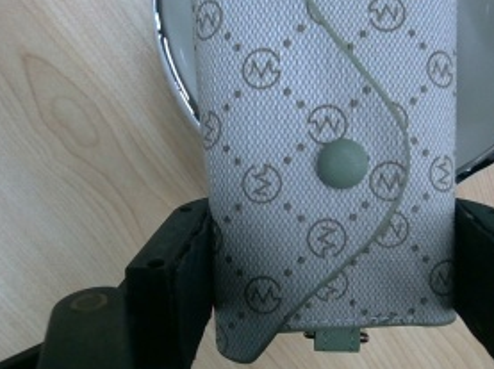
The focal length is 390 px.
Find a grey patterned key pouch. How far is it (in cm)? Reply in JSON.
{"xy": [327, 79], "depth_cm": 7.9}
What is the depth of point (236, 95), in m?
0.080
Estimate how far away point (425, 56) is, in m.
0.079
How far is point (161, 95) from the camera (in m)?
0.182
